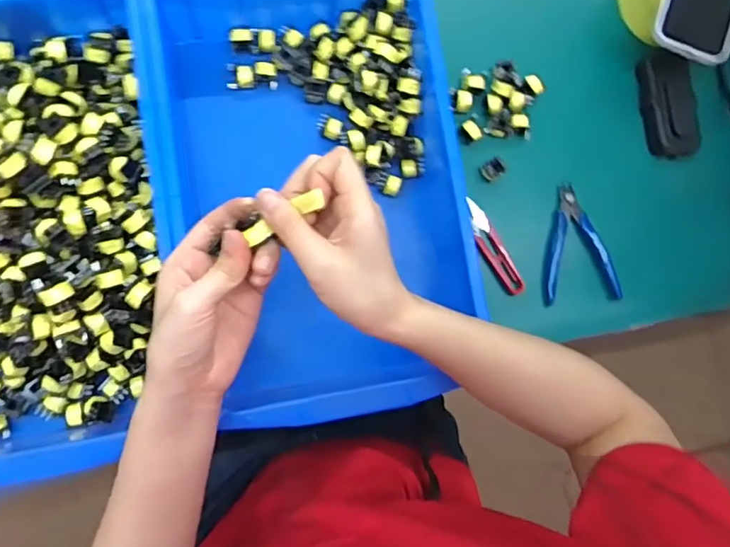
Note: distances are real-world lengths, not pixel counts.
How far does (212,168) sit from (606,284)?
39.3 centimetres

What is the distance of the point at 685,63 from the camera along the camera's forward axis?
0.530 meters

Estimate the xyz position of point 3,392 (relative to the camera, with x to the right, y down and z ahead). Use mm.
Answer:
(-287, 95, 444)

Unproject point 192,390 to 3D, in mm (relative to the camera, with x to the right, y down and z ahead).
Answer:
(-107, 73, 348)

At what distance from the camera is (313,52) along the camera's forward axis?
1.657ft

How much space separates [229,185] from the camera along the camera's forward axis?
0.509 meters

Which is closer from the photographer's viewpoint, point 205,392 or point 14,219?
point 205,392

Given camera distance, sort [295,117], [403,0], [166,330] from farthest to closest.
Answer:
[295,117]
[403,0]
[166,330]

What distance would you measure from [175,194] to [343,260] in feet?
0.547

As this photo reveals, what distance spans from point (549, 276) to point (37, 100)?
46.3 cm

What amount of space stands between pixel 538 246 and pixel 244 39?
0.339 metres

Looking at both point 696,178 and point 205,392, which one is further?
point 696,178

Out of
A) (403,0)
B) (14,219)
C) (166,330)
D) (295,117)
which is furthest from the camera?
(295,117)

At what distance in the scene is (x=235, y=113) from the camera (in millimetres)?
510

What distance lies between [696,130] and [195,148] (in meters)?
0.481

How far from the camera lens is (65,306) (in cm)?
40.1

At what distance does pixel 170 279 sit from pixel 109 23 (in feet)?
0.873

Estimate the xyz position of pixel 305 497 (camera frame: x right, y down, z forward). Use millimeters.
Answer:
(-55, 208, 516)

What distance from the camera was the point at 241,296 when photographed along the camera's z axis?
36.9 centimetres

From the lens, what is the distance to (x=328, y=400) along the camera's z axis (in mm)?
418

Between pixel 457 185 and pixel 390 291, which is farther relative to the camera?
pixel 457 185

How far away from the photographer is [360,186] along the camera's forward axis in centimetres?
33.1

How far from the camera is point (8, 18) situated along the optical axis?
1.497 ft
